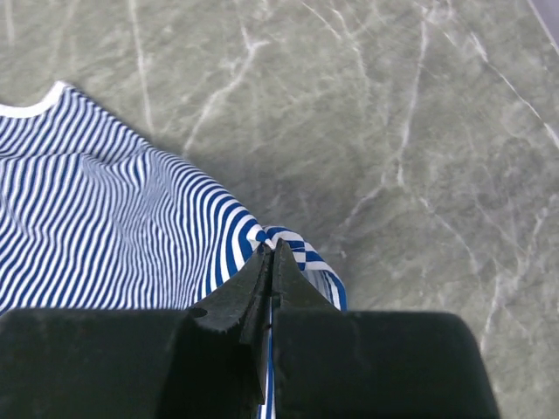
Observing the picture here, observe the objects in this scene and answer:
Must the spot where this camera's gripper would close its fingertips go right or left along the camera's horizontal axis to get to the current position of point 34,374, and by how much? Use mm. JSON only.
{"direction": "left", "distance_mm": 17}

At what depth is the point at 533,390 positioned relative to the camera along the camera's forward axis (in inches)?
11.97

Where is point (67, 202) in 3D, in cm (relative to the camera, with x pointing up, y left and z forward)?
(0.5, 22.7, 35.1)

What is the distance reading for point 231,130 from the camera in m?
0.348

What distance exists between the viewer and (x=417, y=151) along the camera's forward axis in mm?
326

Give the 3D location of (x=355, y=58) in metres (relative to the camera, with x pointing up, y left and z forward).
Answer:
(0.148, -0.068, 0.337)

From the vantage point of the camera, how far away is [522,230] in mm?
312

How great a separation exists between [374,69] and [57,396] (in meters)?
0.357

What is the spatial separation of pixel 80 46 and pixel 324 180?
12.02 inches

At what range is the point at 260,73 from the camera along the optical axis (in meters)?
0.347

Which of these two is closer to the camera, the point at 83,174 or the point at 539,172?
the point at 539,172

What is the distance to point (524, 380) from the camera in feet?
1.001

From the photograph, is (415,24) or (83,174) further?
(83,174)

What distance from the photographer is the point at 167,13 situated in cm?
36.2

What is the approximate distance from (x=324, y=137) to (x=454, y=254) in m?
0.165

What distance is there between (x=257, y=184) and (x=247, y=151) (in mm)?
35

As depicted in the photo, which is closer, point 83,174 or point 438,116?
point 438,116

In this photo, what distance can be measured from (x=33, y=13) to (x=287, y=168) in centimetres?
33.9

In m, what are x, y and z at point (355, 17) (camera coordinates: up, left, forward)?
(0.190, -0.069, 0.339)

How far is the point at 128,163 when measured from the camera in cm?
35.1

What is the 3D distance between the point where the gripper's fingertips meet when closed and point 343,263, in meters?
0.192

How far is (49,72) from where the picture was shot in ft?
1.231

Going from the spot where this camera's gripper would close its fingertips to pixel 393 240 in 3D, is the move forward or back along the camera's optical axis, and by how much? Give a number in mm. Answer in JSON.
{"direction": "forward", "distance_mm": 175}

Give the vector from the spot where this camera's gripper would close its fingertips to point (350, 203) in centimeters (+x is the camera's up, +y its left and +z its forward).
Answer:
(2.3, -6.7, 18.1)

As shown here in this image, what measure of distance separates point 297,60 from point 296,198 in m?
0.139
